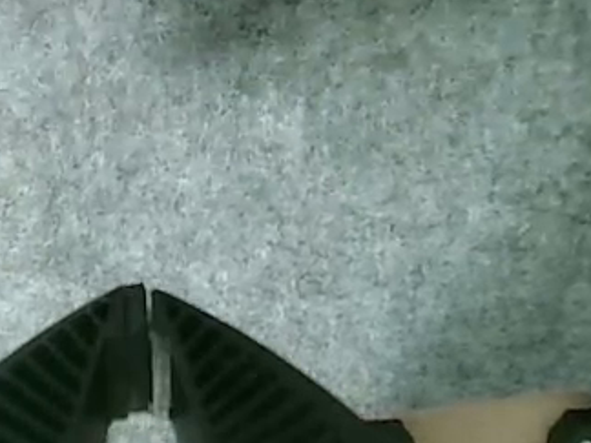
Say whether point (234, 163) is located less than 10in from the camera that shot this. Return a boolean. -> true
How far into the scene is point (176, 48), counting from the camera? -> 16.1cm
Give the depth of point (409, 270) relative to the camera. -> 18.9cm
